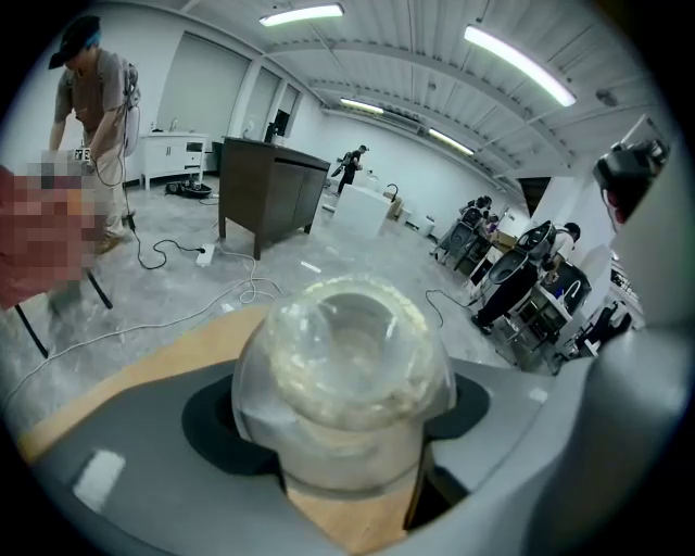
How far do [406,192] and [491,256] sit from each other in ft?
12.760

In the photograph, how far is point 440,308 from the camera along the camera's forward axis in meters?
1.530

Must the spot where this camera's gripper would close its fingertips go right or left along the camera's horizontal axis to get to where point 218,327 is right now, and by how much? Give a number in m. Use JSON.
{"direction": "left", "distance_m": 0.230}

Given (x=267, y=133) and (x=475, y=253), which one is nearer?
(x=267, y=133)

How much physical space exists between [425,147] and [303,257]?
5.555m

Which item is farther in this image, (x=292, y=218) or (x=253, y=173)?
(x=292, y=218)

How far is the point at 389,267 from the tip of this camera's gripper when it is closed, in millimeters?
1789

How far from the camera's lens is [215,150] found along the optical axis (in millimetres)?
2097

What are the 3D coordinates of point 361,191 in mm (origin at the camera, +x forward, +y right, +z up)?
(2172, 230, 1203)

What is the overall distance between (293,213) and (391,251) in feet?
4.986

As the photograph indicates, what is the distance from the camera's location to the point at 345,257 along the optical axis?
1620 millimetres

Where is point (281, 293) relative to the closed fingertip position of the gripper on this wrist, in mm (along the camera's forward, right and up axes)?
(847, -391, -53)

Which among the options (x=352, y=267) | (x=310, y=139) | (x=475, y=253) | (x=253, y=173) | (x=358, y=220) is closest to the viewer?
(x=253, y=173)

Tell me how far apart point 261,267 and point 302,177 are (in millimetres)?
718

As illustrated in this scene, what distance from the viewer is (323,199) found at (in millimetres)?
3554

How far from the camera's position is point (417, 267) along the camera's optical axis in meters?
2.194

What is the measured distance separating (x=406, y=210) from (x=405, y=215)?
0.179 metres

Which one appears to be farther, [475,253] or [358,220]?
[475,253]

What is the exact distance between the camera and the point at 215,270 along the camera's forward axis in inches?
34.55

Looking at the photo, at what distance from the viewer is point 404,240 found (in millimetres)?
3168

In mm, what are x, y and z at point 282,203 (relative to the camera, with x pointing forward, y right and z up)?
(1041, -428, 503)

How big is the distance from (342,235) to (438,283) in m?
1.430

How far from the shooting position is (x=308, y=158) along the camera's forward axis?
1.001 metres

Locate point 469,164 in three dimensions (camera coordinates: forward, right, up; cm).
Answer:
(365.9, 375.2, 337.1)

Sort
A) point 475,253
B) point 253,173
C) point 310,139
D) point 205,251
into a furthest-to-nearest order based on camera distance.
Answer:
1. point 310,139
2. point 475,253
3. point 205,251
4. point 253,173

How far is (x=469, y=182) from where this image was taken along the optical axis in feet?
13.411

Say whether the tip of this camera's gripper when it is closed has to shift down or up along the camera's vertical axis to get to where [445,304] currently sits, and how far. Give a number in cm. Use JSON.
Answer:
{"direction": "down", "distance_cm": 26.3}
